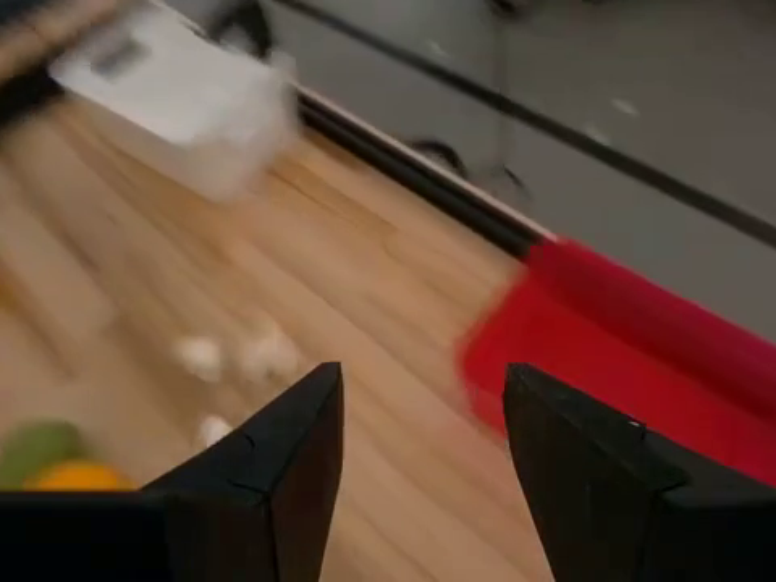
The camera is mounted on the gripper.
Is the small whitish bulb at <201, 356> on the left or right of the gripper as seen in the photo?
Compared with the jaws, the small whitish bulb at <201, 356> is off to the left.
How much lateral travel brings the tool tip in line with the green fruit at <42, 443>? Answer in cm.
Compared with the fingertips, the green fruit at <42, 443> sits off to the side by 23.1 cm left.
Find how much the green fruit at <42, 443> is above or below the end effector axis, per the wrist camera. Answer in cm.
In the eye-in-hand camera, the up/down gap between the gripper's aim and the green fruit at <42, 443> is 15.4 cm down.
Robot self-check: advance 59 cm in gripper direction; still short of the small whitish bulb at <201, 356>? (yes/no)
No
how far ahead along the gripper direction is the green fruit at <42, 443>
Answer in cm.
Along the gripper's pointing direction, the green fruit at <42, 443> lies ahead of the fingertips by 18.7 cm.
